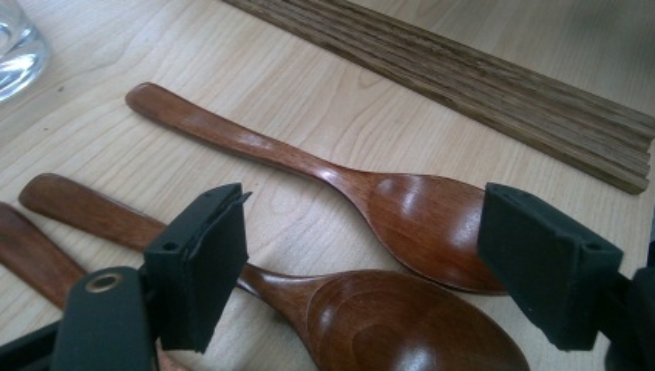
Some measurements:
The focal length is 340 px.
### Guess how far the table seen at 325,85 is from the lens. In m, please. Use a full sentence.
In camera coordinates, the table seen at 325,85 has a depth of 0.168 meters.

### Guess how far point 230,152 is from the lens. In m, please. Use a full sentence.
In camera coordinates, point 230,152 has a depth of 0.145 meters.

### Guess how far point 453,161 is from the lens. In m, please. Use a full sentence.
In camera coordinates, point 453,161 has a depth of 0.149 meters.

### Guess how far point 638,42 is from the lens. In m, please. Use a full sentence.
In camera coordinates, point 638,42 has a depth of 0.187 meters.

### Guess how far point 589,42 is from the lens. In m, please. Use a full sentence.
In camera coordinates, point 589,42 has a depth of 0.187 meters.

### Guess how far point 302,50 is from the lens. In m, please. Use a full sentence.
In camera coordinates, point 302,50 has a depth of 0.180 meters.

